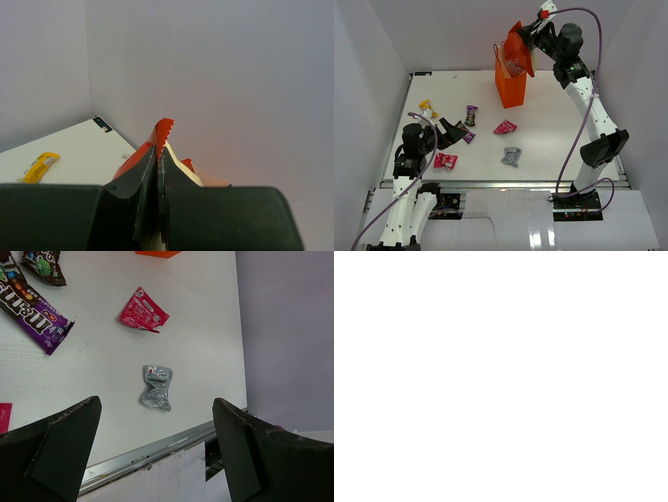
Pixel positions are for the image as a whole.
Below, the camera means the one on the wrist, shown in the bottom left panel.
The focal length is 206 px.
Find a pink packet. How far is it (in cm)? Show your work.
Position in the image: (143, 312)
Edge pixels: (127, 302), (162, 325)
Apparent span = √((162 − 127)² + (325 − 302)²) = 42 px
Actual span ≈ 8.9 cm
Depth = focal length × actual span / apparent span = 206 × 8.9 / 42 = 43.7 cm
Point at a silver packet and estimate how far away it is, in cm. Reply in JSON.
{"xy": [157, 387], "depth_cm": 43.0}
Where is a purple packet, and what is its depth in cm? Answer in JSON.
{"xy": [34, 316], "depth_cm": 26.6}
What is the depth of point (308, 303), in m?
0.705
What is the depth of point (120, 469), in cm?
38.3
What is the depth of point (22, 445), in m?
0.069
